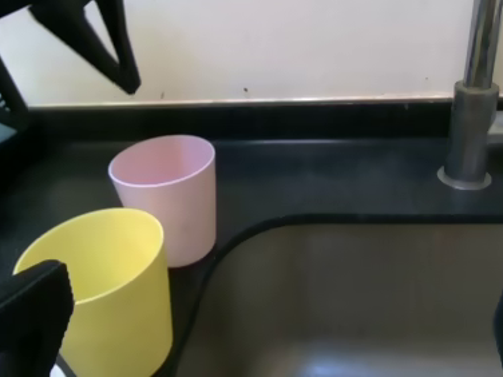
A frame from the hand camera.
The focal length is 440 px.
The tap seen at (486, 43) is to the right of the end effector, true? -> yes
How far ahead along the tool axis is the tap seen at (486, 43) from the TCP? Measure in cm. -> 31.3 centimetres
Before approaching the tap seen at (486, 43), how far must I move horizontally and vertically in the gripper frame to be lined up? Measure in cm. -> 17.3 centimetres right / 3.0 centimetres down
